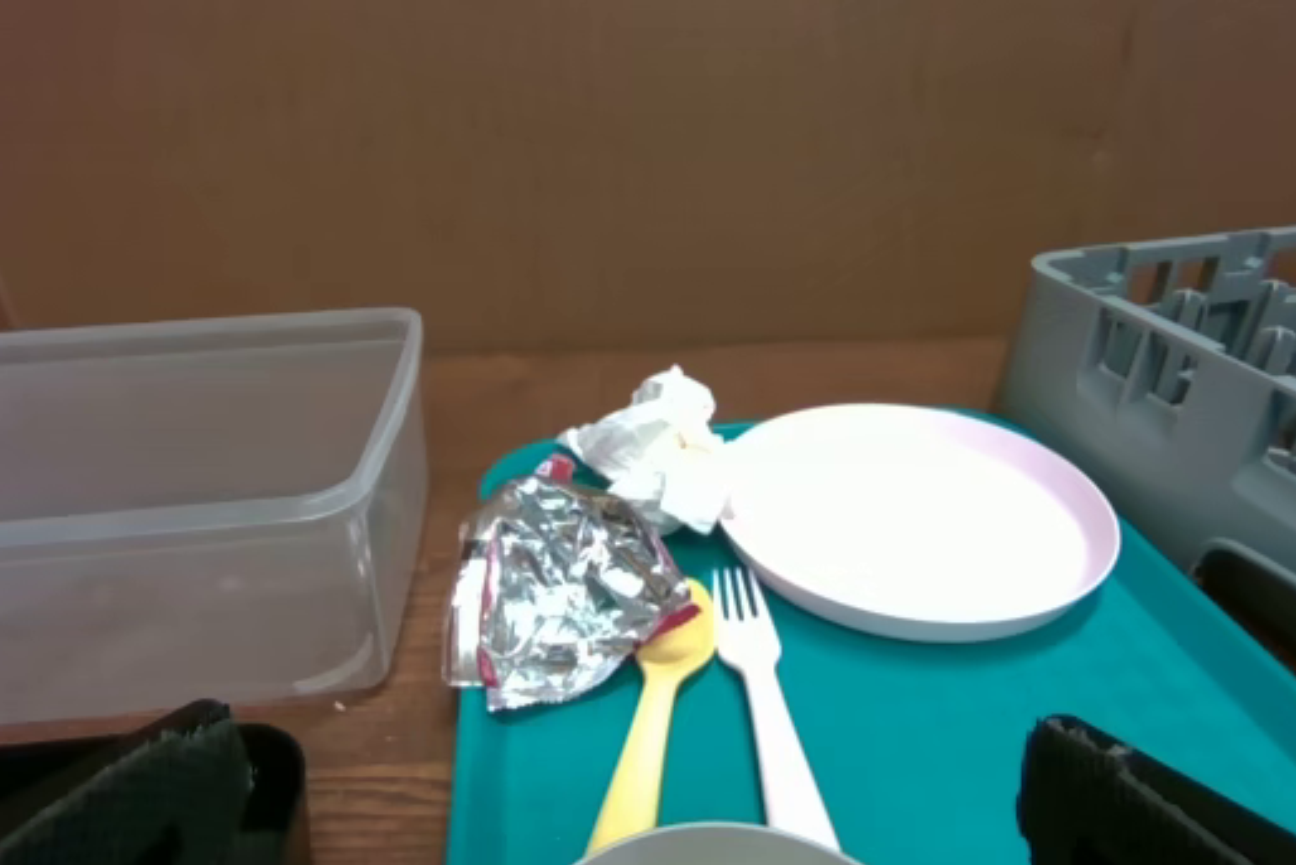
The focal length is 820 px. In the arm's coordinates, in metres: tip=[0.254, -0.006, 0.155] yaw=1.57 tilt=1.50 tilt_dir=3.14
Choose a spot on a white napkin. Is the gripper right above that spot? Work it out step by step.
White napkin: at (651, 445)
Where the gripper would land: below the picture
Offset right in the picture ≈ 0.006 m
Offset up in the picture ≈ 0.267 m
Picture right, in the arm's axes = (cos(yaw), sin(yaw)) = (cos(1.57), sin(1.57)) = (0.001, 1.000)
Picture up, in the arm's axes = (-sin(yaw), cos(yaw)) = (-1.000, 0.001)
Move = offset right × picture right + offset up × picture up = 0.006 × (0.001, 1.000) + 0.267 × (-1.000, 0.001) = (-0.267, 0.006) m
New position = tip + move = (0.254, -0.006) + (-0.267, 0.006) = (-0.013, 0.000) m
Distance to move = √((-0.267)² + 0.006²) = 0.267 m
Lined up (within 0.02 m)? 0.267 ≥ 0.02, so no
